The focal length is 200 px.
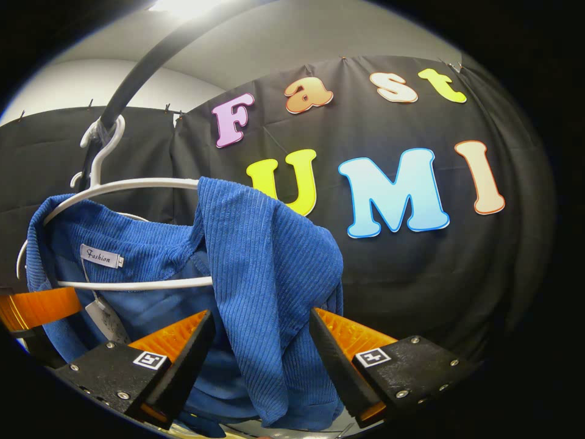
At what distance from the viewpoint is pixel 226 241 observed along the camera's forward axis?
0.125m

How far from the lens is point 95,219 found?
124 mm

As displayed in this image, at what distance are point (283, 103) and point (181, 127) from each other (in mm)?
739

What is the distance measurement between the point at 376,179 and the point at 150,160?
1242mm

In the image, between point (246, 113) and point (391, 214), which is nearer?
point (391, 214)

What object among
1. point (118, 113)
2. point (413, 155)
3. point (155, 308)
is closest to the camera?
point (118, 113)

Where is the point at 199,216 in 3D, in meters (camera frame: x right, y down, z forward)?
(-0.072, -0.003, 0.139)

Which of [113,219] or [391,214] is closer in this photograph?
[113,219]

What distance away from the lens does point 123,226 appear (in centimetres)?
14.9

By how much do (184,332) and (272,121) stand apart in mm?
925

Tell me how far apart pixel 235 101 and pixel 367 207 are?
35.66 inches

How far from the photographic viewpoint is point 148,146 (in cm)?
92.1

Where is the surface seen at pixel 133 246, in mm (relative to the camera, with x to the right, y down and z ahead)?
(-154, 29, 143)

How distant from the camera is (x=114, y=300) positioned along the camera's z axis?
0.115 metres

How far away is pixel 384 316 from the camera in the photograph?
61.4cm

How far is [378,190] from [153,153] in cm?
127.2

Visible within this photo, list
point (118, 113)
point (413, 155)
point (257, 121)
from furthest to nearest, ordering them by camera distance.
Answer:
point (257, 121) > point (413, 155) > point (118, 113)

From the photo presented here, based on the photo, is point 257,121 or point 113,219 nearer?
point 113,219

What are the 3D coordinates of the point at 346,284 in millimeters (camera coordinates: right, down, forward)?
(209, 271, 677)

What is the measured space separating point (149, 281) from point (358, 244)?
2.096 ft

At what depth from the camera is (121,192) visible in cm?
83.7

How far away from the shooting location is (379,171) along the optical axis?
615 millimetres

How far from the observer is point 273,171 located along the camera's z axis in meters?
0.809
